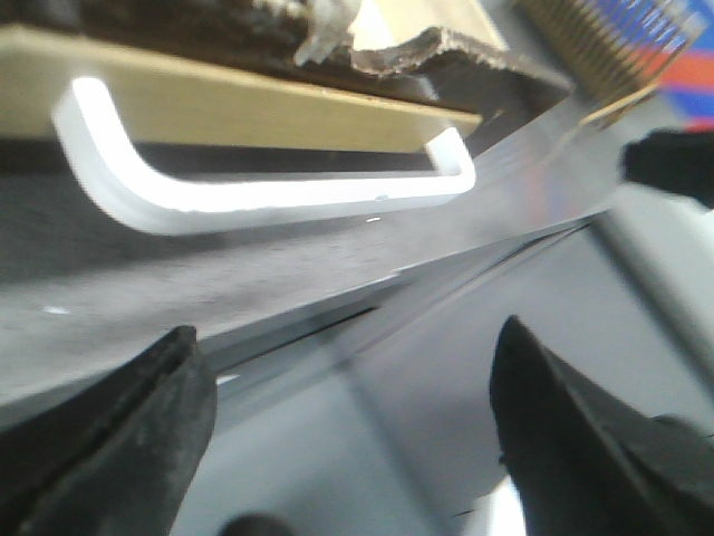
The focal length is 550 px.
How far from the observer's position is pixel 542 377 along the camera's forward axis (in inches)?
3.58

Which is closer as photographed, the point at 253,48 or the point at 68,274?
the point at 253,48

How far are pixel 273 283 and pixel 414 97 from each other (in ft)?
0.543

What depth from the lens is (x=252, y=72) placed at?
0.447ft

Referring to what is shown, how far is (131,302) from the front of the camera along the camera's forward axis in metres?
0.258

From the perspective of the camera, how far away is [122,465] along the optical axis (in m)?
0.077

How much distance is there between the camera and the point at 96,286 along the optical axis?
0.251 metres

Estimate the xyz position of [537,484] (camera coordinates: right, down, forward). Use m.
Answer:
(0.030, 0.040, 0.092)

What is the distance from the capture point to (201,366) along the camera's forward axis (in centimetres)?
10.2

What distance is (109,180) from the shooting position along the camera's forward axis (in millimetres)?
112

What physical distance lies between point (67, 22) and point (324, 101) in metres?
0.073

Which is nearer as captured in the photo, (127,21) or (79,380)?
(127,21)

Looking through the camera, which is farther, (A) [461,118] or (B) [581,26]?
(B) [581,26]

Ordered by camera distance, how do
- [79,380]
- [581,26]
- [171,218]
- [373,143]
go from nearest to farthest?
[171,218] < [373,143] < [79,380] < [581,26]

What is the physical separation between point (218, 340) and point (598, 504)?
0.242 m

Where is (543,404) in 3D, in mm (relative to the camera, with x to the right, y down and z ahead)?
(31, 27, 91)

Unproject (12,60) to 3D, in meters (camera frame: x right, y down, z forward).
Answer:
(-0.063, -0.033, 0.100)

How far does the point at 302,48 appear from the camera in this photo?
13.4 cm

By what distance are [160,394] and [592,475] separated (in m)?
0.065

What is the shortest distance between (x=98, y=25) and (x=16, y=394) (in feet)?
0.546

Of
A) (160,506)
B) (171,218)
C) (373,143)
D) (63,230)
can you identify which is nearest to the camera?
(160,506)

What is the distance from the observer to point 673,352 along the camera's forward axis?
85.2 centimetres
